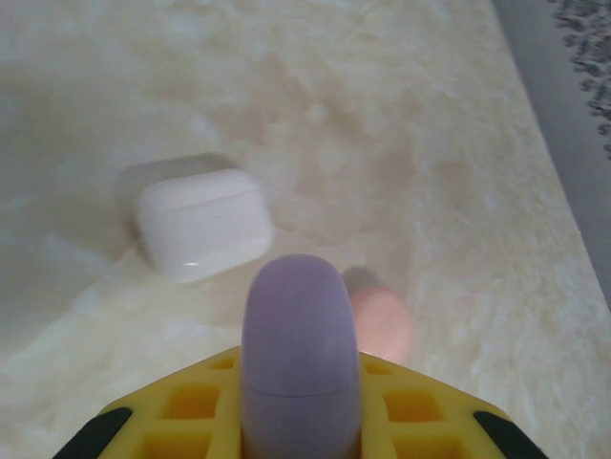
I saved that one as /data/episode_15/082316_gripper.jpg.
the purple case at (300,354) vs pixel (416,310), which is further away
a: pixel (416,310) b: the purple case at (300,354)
a: pixel (416,310)

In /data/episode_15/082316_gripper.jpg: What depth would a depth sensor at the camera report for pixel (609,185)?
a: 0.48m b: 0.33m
a: 0.48m

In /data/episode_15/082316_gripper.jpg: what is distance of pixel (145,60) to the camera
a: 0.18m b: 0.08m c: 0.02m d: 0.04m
a: 0.18m

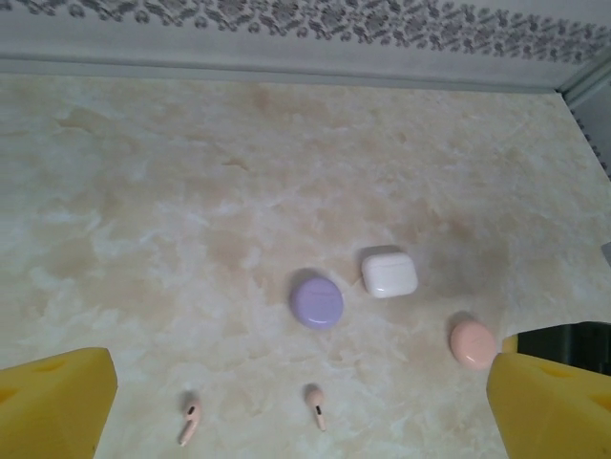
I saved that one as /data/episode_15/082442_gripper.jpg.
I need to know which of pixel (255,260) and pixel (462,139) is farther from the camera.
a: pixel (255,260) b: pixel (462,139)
b: pixel (462,139)

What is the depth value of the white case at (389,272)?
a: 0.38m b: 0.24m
a: 0.38m

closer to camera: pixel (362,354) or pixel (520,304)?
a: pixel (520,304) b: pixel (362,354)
b: pixel (362,354)

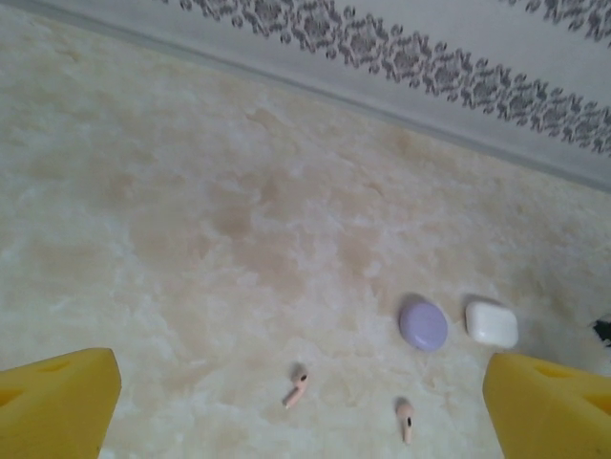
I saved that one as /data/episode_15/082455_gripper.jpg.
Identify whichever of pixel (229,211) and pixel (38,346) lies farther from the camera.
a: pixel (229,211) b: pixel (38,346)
a: pixel (229,211)

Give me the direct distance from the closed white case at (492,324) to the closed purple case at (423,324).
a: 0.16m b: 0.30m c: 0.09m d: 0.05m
c: 0.09m

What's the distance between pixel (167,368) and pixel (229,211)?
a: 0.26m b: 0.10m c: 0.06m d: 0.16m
d: 0.16m

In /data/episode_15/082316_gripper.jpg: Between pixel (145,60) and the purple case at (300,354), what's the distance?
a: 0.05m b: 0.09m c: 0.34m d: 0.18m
d: 0.18m

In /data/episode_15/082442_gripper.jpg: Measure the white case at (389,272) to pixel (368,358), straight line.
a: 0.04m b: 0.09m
b: 0.09m

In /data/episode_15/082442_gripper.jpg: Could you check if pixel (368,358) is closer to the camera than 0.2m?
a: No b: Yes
a: No

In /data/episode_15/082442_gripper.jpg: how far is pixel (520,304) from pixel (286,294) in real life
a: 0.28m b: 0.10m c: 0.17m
a: 0.28m

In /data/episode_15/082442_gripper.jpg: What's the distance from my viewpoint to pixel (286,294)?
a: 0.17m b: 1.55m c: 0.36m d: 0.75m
c: 0.36m

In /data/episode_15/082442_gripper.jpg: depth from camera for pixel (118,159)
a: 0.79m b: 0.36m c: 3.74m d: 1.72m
b: 0.36m

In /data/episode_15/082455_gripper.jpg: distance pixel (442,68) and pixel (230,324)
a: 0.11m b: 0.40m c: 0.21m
b: 0.40m

